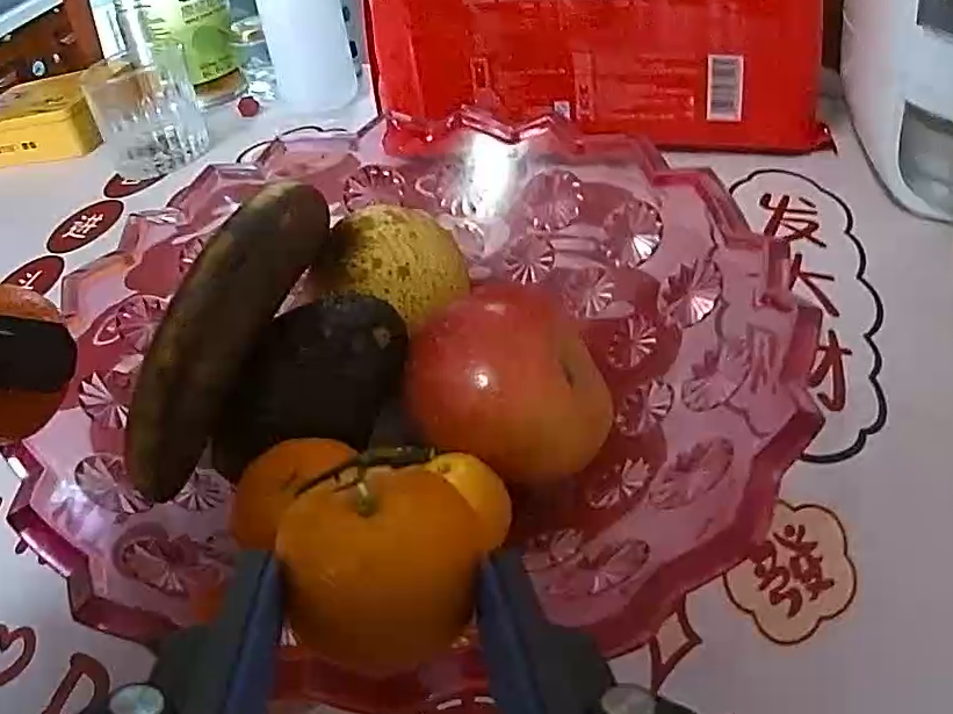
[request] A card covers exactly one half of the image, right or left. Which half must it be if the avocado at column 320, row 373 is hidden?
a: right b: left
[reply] b: left
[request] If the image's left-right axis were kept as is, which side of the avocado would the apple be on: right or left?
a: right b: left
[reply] a: right
